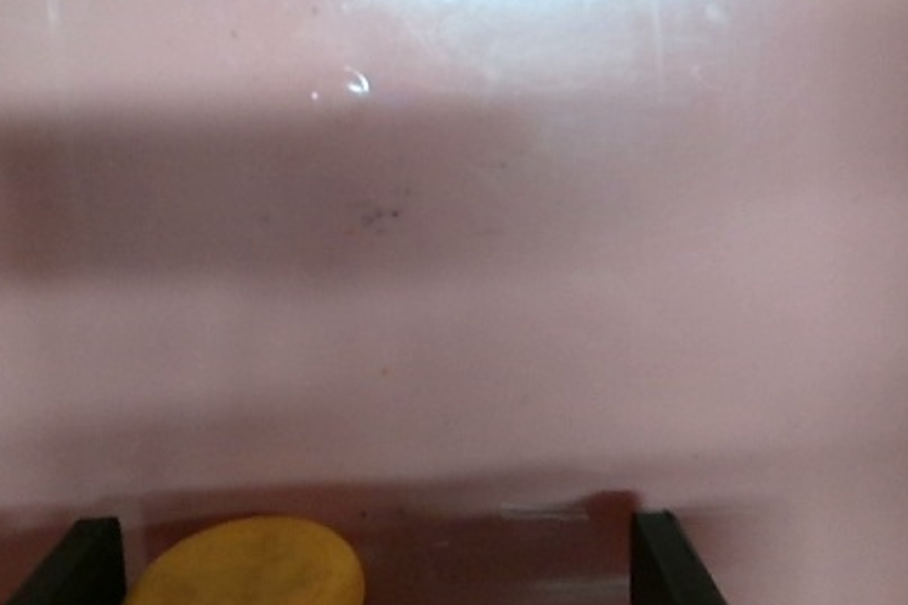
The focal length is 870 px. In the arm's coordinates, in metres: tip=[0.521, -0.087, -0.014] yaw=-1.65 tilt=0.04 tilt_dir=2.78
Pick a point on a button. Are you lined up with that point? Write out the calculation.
Button: pixel (242, 601)
Where the gripper would land: (379, 534)
Gap right in the image ≈ -0.020 m
Gap up in the image ≈ 0.006 m (measured in the arm's xy plane; from this camera angle, the point appears below the landing spot)
Image right, in the arm's axes = (cos(yaw), sin(yaw)) = (cos(-1.65), sin(-1.65)) = (-0.079, -0.997)
Image up, in the arm's axes = (-sin(yaw), cos(yaw)) = (0.997, -0.079)
Move = gap right × image right + gap up × image up = -0.020 × (-0.079, -0.997) + 0.006 × (0.997, -0.079) = (0.008, 0.019) m
New position = tip + move = (0.521, -0.087) + (0.008, 0.019) = (0.529, -0.068) m
Distance to move = √(0.008² + 0.019²) = 0.021 m
Lined up (within 0.02 m)? 0.021 ≥ 0.02, so no
